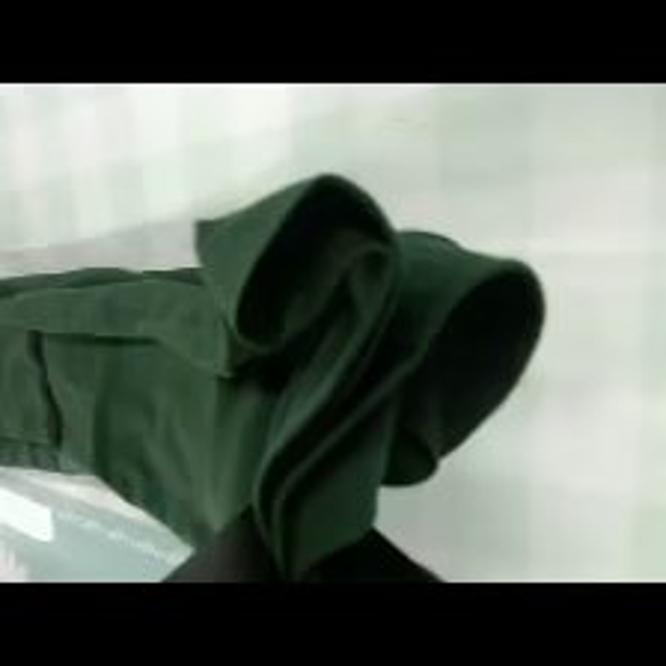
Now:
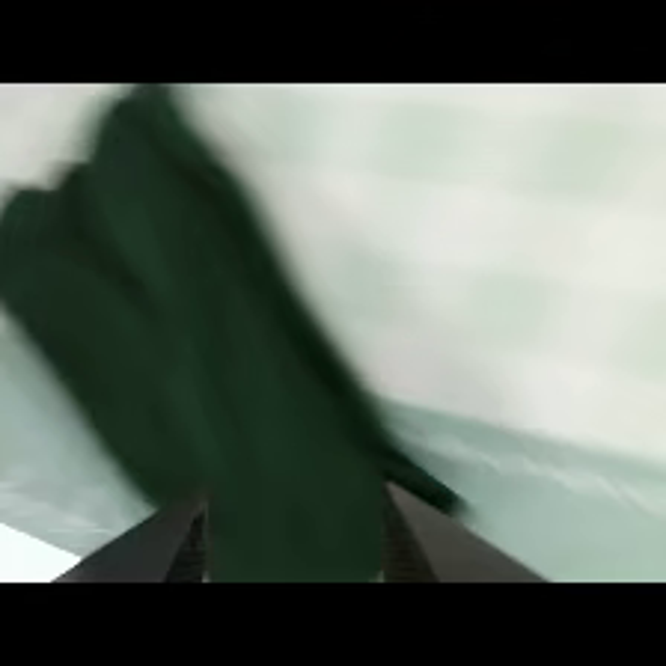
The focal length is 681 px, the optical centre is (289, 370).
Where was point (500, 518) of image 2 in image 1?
out of view
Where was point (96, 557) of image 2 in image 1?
on the gripper
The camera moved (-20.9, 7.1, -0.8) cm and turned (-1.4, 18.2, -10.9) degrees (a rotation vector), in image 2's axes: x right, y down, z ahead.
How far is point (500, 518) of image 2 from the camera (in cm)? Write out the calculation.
In image 1: out of view, so can't triangulate
Depth ≈ 35.1 cm
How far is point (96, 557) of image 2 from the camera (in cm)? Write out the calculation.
In image 1: it moves with the camera, so can't triangulate
Depth ≈ 14.1 cm
